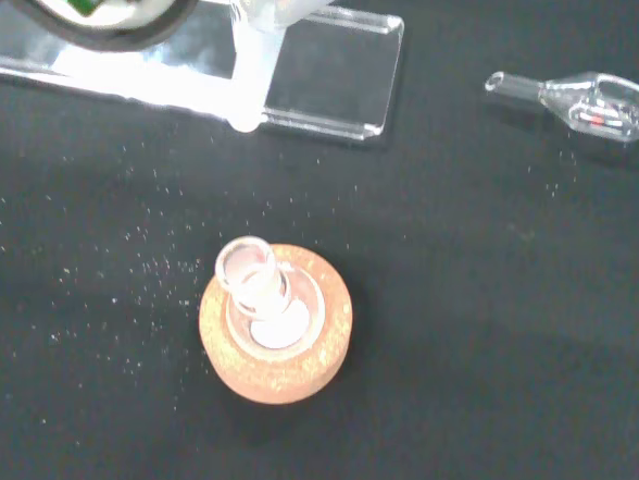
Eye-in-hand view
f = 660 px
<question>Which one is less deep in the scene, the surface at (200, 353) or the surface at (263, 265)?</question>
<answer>the surface at (263, 265)</answer>
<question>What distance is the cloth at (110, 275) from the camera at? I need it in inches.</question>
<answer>14.9 inches</answer>
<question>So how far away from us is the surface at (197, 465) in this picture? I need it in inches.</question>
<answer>13.2 inches</answer>
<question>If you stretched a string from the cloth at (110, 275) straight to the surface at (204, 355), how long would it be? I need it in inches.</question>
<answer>2.9 inches</answer>
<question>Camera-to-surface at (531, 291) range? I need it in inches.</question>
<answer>14.8 inches</answer>
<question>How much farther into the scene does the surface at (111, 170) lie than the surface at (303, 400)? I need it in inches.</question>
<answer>2.4 inches</answer>
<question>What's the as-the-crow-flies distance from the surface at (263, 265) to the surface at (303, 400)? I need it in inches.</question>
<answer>3.7 inches</answer>
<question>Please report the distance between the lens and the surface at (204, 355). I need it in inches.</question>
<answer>14.2 inches</answer>
